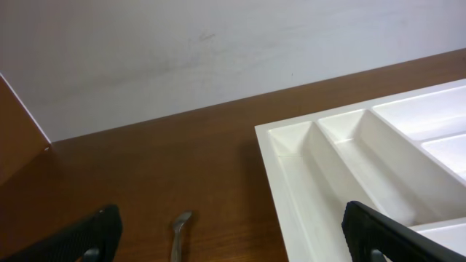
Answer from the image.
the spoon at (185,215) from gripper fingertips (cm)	25
